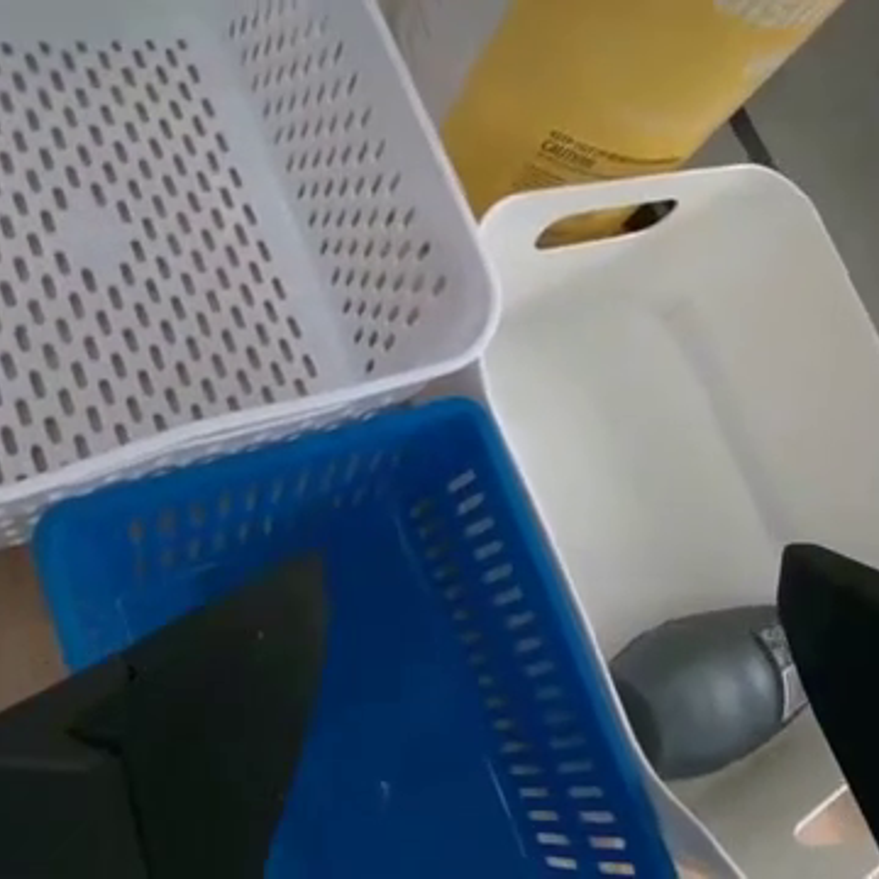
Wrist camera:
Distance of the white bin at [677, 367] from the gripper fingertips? 9.0 in.
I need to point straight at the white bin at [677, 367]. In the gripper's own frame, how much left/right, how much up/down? Right: 2.6 in, then down: 1.2 in.
